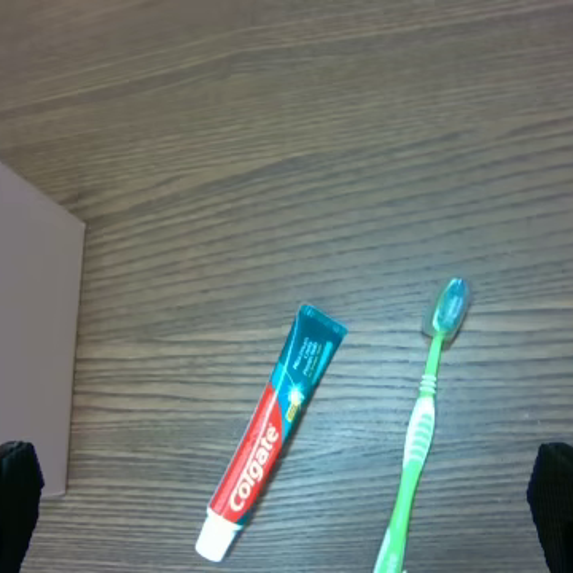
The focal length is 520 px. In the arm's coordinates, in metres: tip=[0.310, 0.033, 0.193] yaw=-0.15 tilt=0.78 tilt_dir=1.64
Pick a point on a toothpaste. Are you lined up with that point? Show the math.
Toothpaste: at (315, 333)
Spot straight below the gripper: (355, 466)
Offset right in the image ≈ -0.019 m
Offset up in the image ≈ 0.072 m
Image right, in the arm's axes = (cos(yaw), sin(yaw)) = (cos(-0.15), sin(-0.15)) = (0.989, -0.149)
Image up, in the arm's axes = (-sin(yaw), cos(yaw)) = (0.149, 0.989)
Move = offset right × image right + offset up × image up = -0.019 × (0.989, -0.149) + 0.072 × (0.149, 0.989) = (-0.008, 0.074) m
Goal = tip + move = (0.310, 0.033) + (-0.008, 0.074) = (0.302, 0.107) m
Distance to move = √((-0.008)² + 0.074²) = 0.074 m
Lined up (within 0.02 m)? 0.074 ≥ 0.02, so no
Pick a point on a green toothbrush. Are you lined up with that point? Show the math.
Green toothbrush: at (443, 320)
Spot straight below the gripper: (355, 466)
Offset right in the image ≈ 0.051 m
Offset up in the image ≈ 0.075 m
Image right, in the arm's axes = (cos(yaw), sin(yaw)) = (cos(-0.15), sin(-0.15)) = (0.989, -0.149)
Image up, in the arm's axes = (-sin(yaw), cos(yaw)) = (0.149, 0.989)
Move = offset right × image right + offset up × image up = 0.051 × (0.989, -0.149) + 0.075 × (0.149, 0.989) = (0.062, 0.067) m
Goal = tip + move = (0.310, 0.033) + (0.062, 0.067) = (0.372, 0.100) m
Distance to move = √(0.062² + 0.067²) = 0.091 m
Lined up (within 0.02 m)? 0.091 ≥ 0.02, so no
